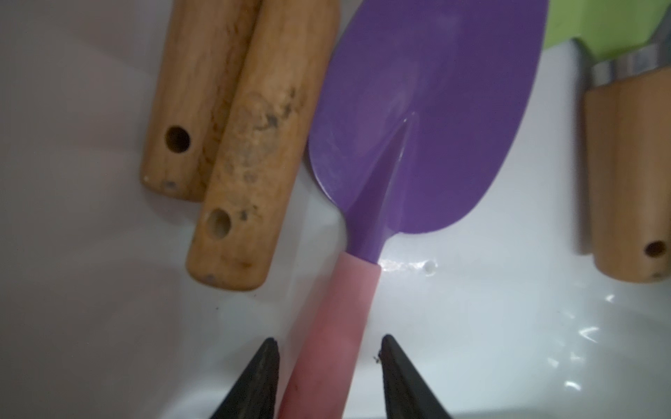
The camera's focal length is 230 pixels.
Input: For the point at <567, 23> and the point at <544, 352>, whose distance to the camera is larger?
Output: My answer is the point at <544, 352>.
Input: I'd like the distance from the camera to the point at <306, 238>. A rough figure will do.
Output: It's 94 mm away.
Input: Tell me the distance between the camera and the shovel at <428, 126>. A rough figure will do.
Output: The depth is 85 mm.
